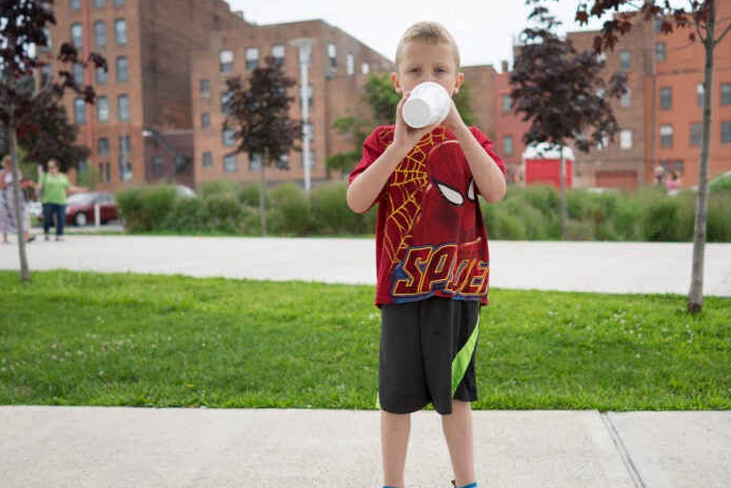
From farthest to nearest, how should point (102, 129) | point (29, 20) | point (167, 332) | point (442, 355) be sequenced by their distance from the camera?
point (102, 129) → point (29, 20) → point (167, 332) → point (442, 355)

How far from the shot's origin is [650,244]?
11.6 metres

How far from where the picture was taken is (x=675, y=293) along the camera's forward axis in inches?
254

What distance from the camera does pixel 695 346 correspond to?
4612 millimetres

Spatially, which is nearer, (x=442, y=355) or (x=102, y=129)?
(x=442, y=355)

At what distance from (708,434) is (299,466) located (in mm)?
1789

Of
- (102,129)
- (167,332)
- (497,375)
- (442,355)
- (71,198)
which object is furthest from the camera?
(102,129)

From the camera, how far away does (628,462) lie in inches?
112

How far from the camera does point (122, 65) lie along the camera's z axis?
55629 millimetres

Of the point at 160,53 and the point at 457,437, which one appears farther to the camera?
the point at 160,53

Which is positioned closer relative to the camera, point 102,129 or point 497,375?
point 497,375

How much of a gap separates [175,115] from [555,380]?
194 ft

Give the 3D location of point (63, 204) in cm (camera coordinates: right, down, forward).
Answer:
(-626, -82, 1575)

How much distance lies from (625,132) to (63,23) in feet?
137

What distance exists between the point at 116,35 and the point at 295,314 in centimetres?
5505

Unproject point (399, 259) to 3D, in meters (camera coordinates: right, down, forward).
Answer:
(0.11, 0.05, 2.32)

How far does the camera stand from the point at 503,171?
8.18ft

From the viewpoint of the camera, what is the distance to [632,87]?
4751cm

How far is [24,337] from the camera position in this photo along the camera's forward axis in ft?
18.6

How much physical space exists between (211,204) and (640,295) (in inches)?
618

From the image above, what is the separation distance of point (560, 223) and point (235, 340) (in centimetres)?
1134

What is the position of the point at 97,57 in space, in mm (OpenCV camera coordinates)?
(-3115, -2168, 8855)

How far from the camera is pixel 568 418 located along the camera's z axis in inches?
134
